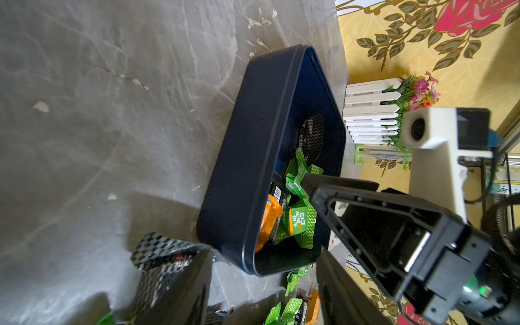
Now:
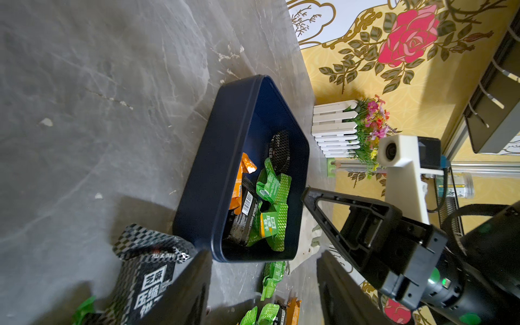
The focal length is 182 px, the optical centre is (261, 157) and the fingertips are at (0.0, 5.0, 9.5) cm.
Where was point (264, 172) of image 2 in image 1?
[294, 162]
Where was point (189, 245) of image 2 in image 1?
[215, 253]
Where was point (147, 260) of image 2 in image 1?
[169, 271]
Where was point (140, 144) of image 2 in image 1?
[159, 132]
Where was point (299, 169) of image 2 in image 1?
[333, 159]
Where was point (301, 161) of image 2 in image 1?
[335, 150]
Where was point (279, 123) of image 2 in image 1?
[313, 106]
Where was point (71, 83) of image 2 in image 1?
[70, 54]
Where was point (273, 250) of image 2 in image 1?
[302, 247]
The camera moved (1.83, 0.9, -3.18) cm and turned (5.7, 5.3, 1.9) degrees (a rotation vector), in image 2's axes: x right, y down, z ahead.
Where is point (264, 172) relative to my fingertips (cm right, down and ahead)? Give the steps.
Match in image 1: (294, 162)
Lens distortion: small, but non-square pixels can throw off triangulation
Depth ≈ 29.1 cm
Right of the camera ≈ 0.5 cm
Down from the camera ≈ 2.2 cm
Offset = (right, down, depth) − fingertips = (0.5, 2.2, 29.1) − (0.0, 5.0, 9.5) = (0.5, -2.8, 19.6) cm
Between the fingers? no
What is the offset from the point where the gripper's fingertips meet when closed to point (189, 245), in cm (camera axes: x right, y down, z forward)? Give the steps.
Match in image 1: (215, 253)
Lens distortion: small
With the camera's turn undone = (215, 253) rotated by (-5.7, -5.3, -1.9) degrees = (197, 283)
Shift in y = 283 − 245 = 38 px
Pixels from centre = 283 − 157 = 126 px
Depth = (focal length × move down − pixels from centre × move ahead) ÷ shift = (182 × 0.9 − 126 × (-3.18)) ÷ 38 = (163.8 − (-400.68)) ÷ 38 = 564.48 ÷ 38 = 14.9 cm
Right of the camera ≈ -5.9 cm
Down from the camera ≈ 6.8 cm
Offset = (right, down, depth) − fingertips = (-5.9, 6.8, 14.9) − (0.0, 5.0, 9.5) = (-5.9, 1.8, 5.4) cm
Between the fingers? no
